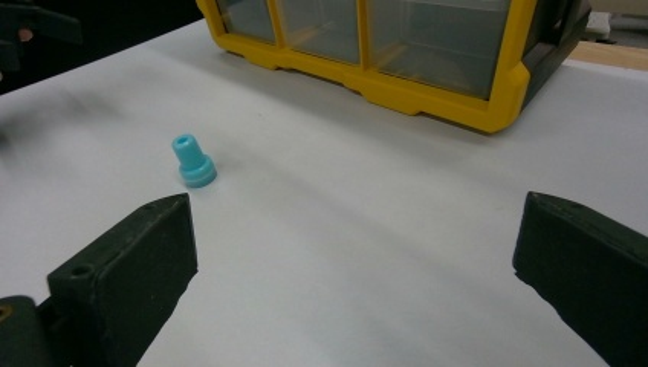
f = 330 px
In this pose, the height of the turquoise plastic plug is 3.6 cm.
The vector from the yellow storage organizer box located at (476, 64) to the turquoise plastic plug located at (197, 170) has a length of 21.6 cm.
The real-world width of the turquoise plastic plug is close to 2.1 cm.
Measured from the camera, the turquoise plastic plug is 25.1 cm away.
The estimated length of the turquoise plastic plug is 3.9 cm.
